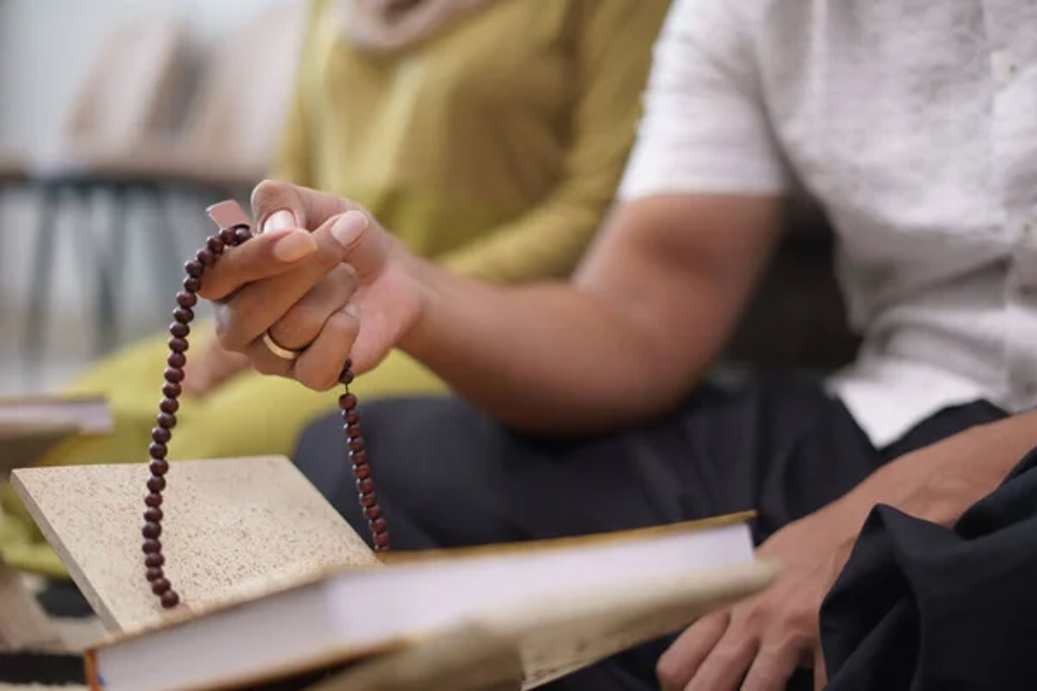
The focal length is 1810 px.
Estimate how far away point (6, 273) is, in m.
4.96
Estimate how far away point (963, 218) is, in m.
1.10
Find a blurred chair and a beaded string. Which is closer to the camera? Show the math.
Blurred chair: pixel (92, 126), depth: about 433.7 cm
Beaded string: pixel (171, 408), depth: about 84.0 cm
Depths: 84.0 < 433.7
Answer: beaded string
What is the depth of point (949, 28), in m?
1.09
